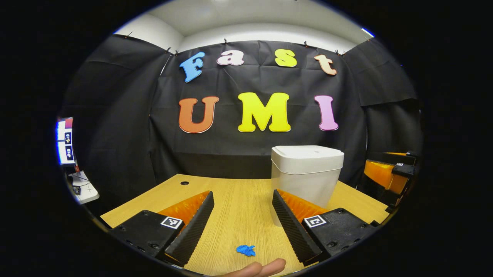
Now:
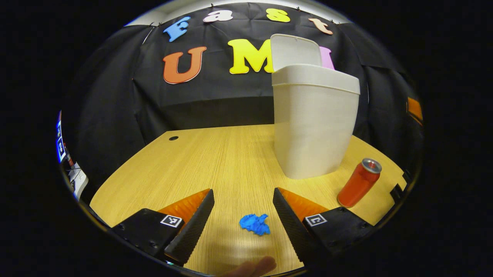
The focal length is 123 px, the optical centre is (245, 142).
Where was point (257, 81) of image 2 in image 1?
[261, 141]
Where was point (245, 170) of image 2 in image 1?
[244, 220]
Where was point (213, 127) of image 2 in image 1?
[220, 177]
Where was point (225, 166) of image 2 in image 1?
[228, 216]
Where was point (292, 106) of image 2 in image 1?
[280, 185]
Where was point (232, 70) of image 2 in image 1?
[240, 128]
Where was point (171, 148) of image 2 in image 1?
[181, 192]
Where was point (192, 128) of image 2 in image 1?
[201, 175]
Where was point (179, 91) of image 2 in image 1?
[192, 141]
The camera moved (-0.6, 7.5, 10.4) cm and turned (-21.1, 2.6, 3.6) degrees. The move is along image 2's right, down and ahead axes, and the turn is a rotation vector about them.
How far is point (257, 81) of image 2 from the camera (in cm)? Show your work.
In image 1: (261, 141)
Lens distortion: too large to triangulate
Depth by eye ~ 57.1 cm
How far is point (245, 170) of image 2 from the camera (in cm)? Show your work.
In image 1: (244, 220)
Lens distortion: too large to triangulate
Depth by eye ~ 31.1 cm
